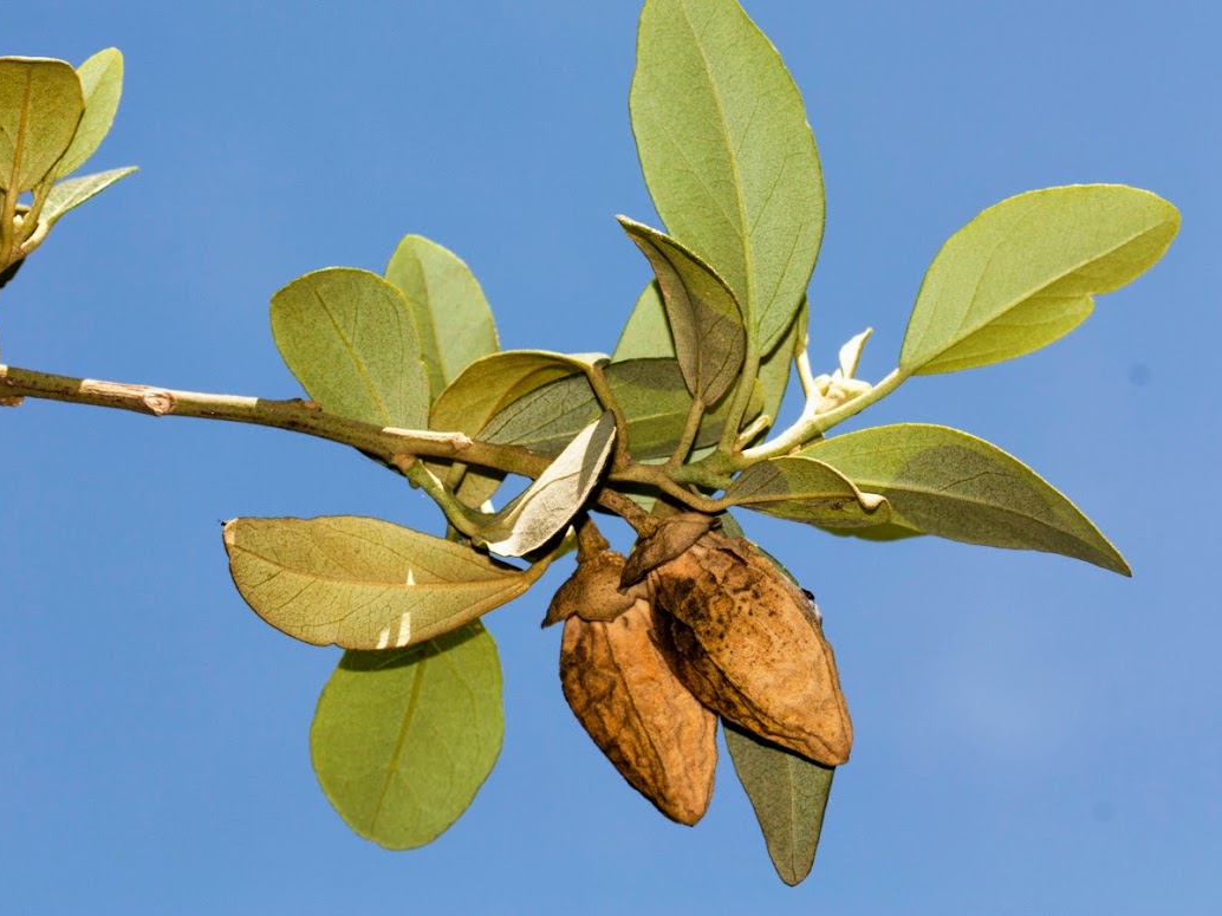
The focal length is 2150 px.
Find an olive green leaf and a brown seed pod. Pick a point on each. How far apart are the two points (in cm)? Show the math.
Olive green leaf: at (727, 149), depth: about 24.0 cm
Brown seed pod: at (752, 648), depth: about 23.0 cm
Gap in the image plane: about 5.5 cm
Depth gap = 24.0 - 23.0 = 1.0 cm
Total distance = sqrt(gap in the image plane^2 + depth gap^2) = sqrt(5.5^2 + 1.0^2) = 5.6 cm
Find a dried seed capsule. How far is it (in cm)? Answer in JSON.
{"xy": [632, 692], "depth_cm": 23.9}
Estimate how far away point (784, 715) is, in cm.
23.0
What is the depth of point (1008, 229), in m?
0.239
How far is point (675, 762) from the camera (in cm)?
23.8
